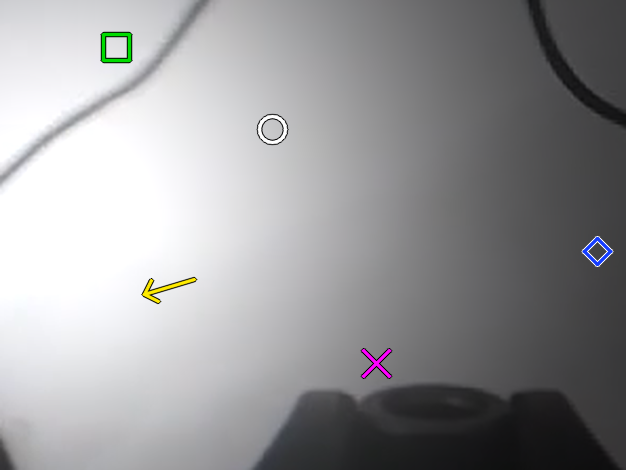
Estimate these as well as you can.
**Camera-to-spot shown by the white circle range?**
approx. 527mm

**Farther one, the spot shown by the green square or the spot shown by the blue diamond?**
the spot shown by the green square

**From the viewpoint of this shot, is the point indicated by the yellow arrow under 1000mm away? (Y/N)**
Y

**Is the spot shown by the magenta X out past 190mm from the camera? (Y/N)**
Y

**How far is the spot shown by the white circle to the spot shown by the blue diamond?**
approx. 187mm

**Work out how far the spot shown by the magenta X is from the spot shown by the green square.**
approx. 274mm

